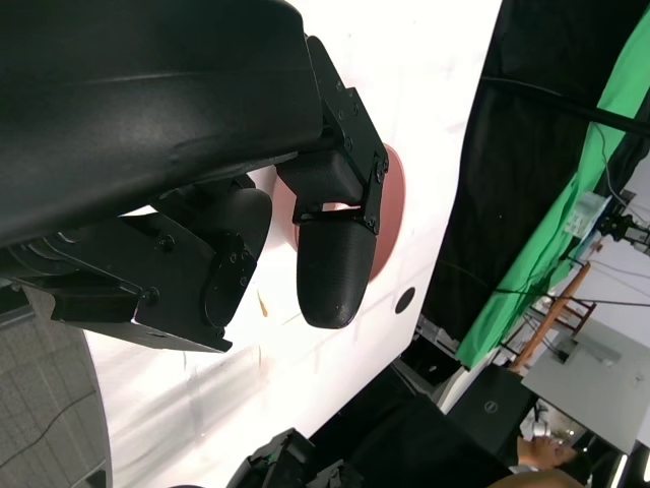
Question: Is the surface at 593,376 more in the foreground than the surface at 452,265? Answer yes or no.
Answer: no

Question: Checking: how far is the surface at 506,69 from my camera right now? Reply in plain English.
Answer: Approximately 82.2 cm.

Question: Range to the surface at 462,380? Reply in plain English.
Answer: It's 130.1 cm away.

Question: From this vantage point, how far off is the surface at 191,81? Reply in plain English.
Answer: About 6.6 cm.

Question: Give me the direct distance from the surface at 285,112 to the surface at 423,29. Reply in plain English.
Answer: Best guess: 38.4 cm.

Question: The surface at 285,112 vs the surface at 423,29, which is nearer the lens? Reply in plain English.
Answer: The surface at 285,112, by the look of it.

